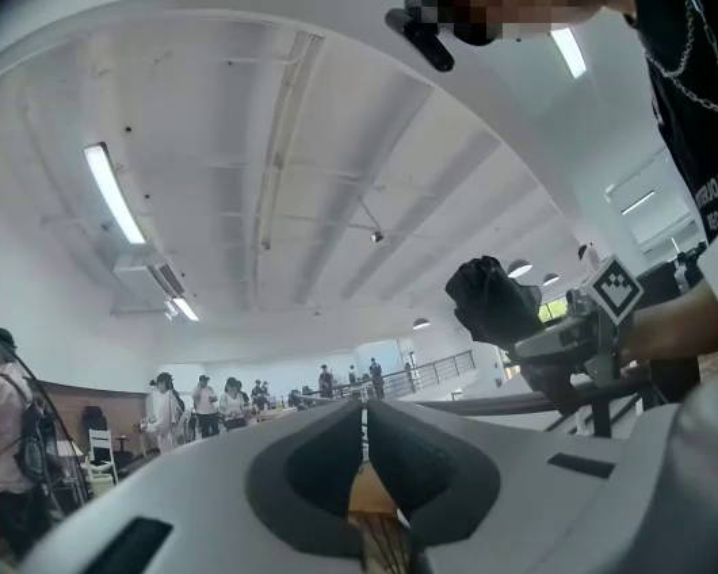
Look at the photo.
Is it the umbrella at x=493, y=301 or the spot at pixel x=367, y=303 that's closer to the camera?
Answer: Weighing the umbrella at x=493, y=301 against the spot at pixel x=367, y=303 for camera distance, the nearer is the umbrella at x=493, y=301.
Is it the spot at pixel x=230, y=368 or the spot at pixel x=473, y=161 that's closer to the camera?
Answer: Weighing the spot at pixel x=230, y=368 against the spot at pixel x=473, y=161 for camera distance, the nearer is the spot at pixel x=473, y=161.
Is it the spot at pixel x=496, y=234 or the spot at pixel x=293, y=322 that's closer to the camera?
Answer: Weighing the spot at pixel x=496, y=234 against the spot at pixel x=293, y=322 for camera distance, the nearer is the spot at pixel x=496, y=234.
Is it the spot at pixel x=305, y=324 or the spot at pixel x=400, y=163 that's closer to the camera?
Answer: Weighing the spot at pixel x=305, y=324 against the spot at pixel x=400, y=163 for camera distance, the nearer is the spot at pixel x=400, y=163.
